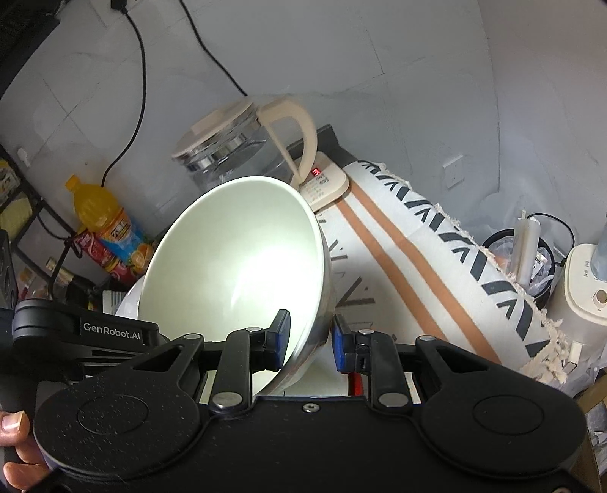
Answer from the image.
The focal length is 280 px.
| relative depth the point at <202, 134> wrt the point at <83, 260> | -0.14 m |
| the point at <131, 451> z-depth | 0.03 m |
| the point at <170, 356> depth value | 0.08 m |
